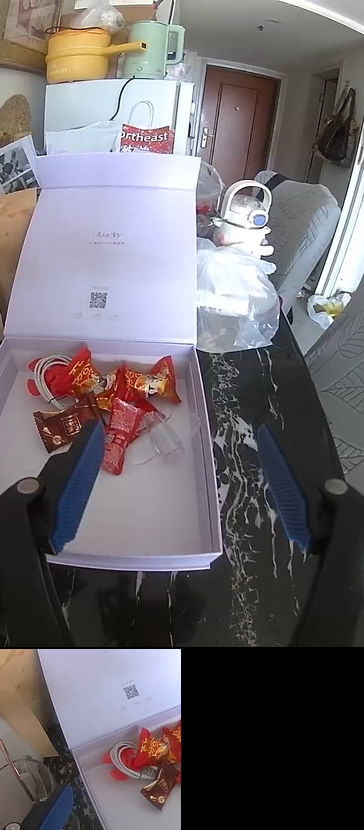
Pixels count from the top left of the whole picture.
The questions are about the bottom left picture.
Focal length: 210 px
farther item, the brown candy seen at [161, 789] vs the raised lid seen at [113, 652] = The raised lid.
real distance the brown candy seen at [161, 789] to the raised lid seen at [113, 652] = 214 mm.
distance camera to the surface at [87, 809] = 282 mm.
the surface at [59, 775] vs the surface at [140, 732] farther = The surface at [59, 775].
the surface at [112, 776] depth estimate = 276 mm.
